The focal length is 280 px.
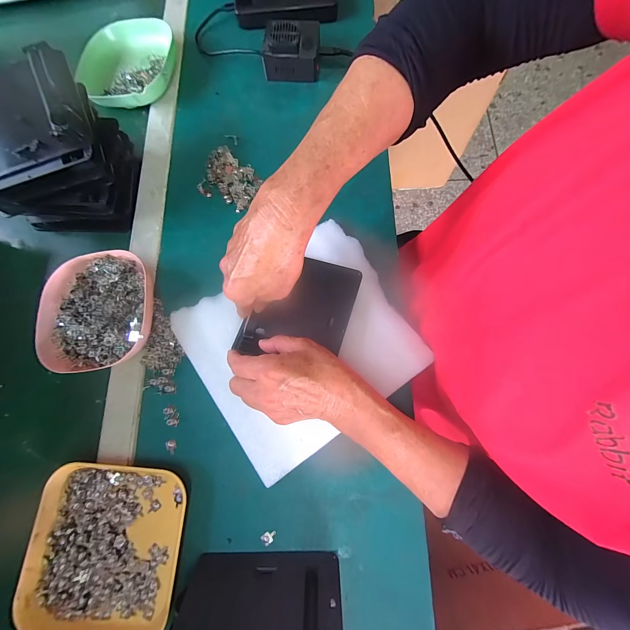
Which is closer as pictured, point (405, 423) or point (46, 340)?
point (405, 423)

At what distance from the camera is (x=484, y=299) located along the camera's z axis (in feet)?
0.743

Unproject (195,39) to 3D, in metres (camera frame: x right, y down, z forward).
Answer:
(-0.183, -0.424, 0.433)

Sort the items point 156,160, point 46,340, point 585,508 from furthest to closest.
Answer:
point 156,160
point 46,340
point 585,508

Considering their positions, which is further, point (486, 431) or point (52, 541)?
point (52, 541)

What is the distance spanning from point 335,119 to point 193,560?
0.408 metres

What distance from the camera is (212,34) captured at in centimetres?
43.7

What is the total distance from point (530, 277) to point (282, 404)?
8.34 inches

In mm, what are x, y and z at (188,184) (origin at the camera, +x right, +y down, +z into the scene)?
(-170, -175, 379)

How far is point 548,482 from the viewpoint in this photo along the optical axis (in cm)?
19.5

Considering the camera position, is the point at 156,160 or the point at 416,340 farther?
the point at 156,160

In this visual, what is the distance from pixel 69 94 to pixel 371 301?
379mm

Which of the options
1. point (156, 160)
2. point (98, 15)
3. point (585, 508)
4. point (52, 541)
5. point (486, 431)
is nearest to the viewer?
point (585, 508)

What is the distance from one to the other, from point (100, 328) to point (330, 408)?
260 mm

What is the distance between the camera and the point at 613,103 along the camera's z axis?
0.162 metres

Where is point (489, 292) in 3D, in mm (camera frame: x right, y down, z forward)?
(138, -18, 222)

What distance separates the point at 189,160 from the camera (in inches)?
15.32

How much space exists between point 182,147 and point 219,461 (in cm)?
41.0

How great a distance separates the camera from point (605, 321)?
0.154 m

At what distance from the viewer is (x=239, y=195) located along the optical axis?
368 mm

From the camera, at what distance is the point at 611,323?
0.498ft

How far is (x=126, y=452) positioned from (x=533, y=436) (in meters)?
0.373

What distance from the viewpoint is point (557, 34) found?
0.602 ft
